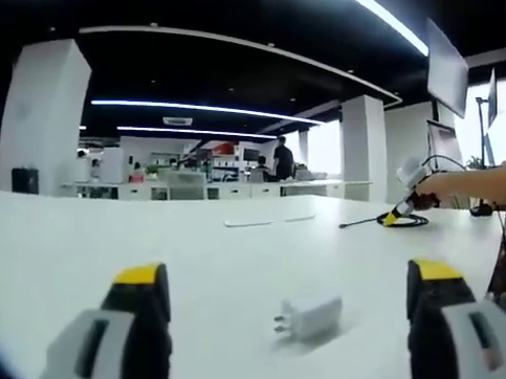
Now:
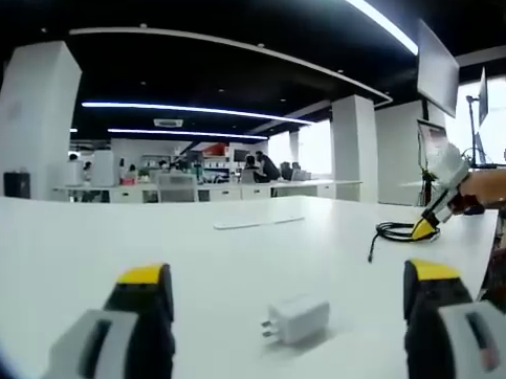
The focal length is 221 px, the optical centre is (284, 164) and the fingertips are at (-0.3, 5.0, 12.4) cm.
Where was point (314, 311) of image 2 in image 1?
[327, 306]
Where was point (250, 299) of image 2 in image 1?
[260, 296]
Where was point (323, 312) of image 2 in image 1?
[335, 307]
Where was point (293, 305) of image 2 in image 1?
[306, 300]
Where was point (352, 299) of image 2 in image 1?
[362, 296]
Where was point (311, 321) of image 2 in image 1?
[324, 316]
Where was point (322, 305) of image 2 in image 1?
[335, 300]
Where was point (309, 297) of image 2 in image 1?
[320, 293]
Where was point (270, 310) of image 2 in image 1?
[284, 305]
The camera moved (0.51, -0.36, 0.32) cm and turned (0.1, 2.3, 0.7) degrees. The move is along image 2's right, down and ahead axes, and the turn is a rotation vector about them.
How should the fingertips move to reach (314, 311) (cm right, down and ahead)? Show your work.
In image 1: (327, 306)
Lens distortion: too large to triangulate
Estimated depth ≈ 15.8 cm
Right of the camera ≈ 2.6 cm
Down from the camera ≈ 12.7 cm
Offset = (right, down, depth) - fingertips = (2.6, 12.7, 15.8) - (-0.3, 5.0, 12.4) = (2.9, 7.7, 3.4) cm
Would closing now pinch that exact spot? no
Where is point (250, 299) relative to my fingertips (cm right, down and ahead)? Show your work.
In image 1: (260, 296)
Lens distortion: too large to triangulate
Estimated depth ≈ 22.7 cm
Right of the camera ≈ -4.0 cm
Down from the camera ≈ 16.3 cm
Offset = (right, down, depth) - fingertips = (-4.0, 16.3, 22.7) - (-0.3, 5.0, 12.4) = (-3.7, 11.3, 10.3) cm
Would closing now pinch that exact spot? no
